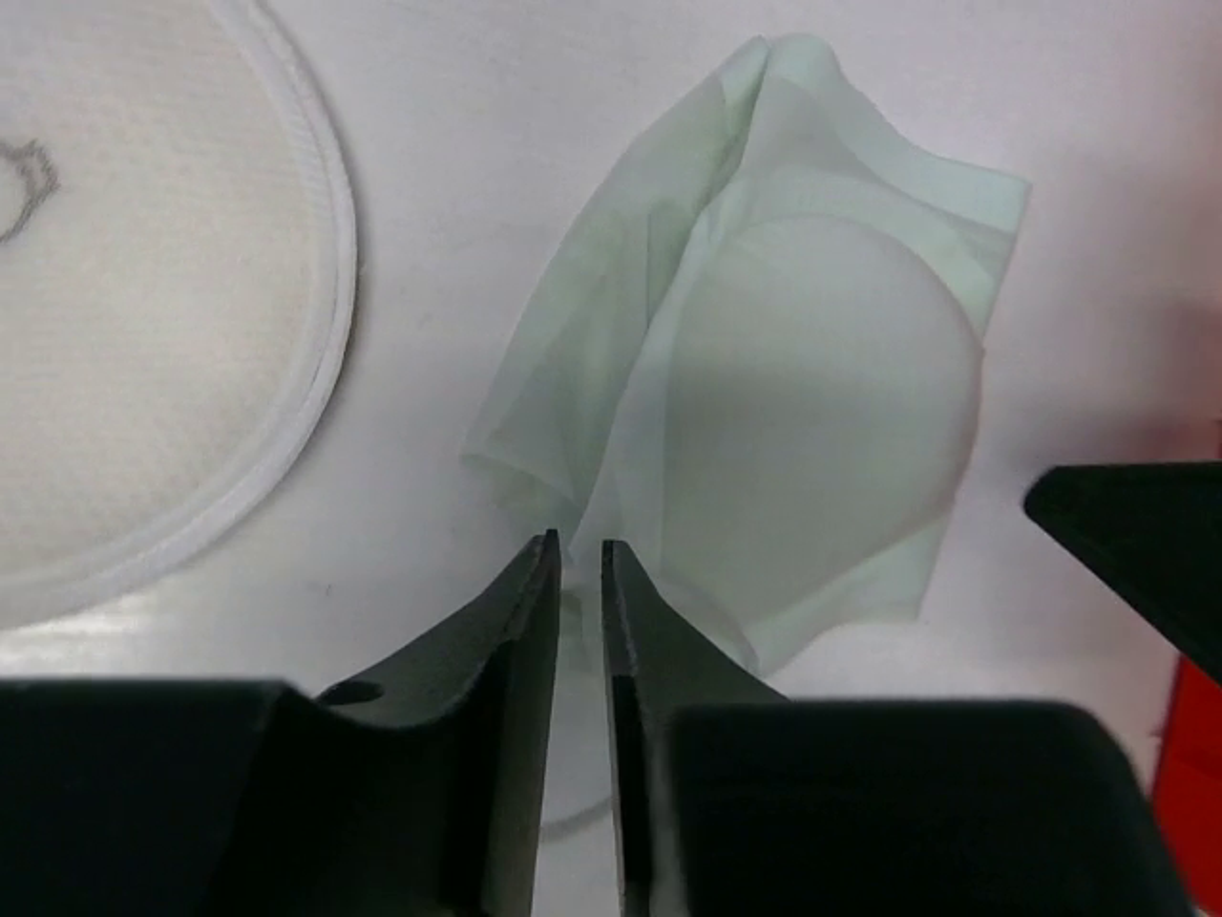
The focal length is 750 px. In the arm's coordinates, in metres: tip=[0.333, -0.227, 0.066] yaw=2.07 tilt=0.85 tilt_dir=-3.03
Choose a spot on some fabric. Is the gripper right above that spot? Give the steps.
Fabric: at (736, 390)
Going straight down, the gripper lands at: (503, 507)
Gap right in the image ~ 0.070 m
Gap up in the image ~ 0.032 m
Image right, in the arm's axes = (cos(yaw), sin(yaw)) = (cos(2.07), sin(2.07)) = (-0.479, 0.878)
Image up, in the arm's axes = (-sin(yaw), cos(yaw)) = (-0.878, -0.479)
Move = gap right * image right + gap up * image up = 0.070 * (-0.479, 0.878) + 0.032 * (-0.878, -0.479) = (-0.062, 0.046) m
New position = tip + move = (0.333, -0.227) + (-0.062, 0.046) = (0.271, -0.181) m
Length of the move = sqrt((-0.062)**2 + 0.046**2) = 0.077 m
Lined up (within 0.02 m)? 0.077 >= 0.02, so no
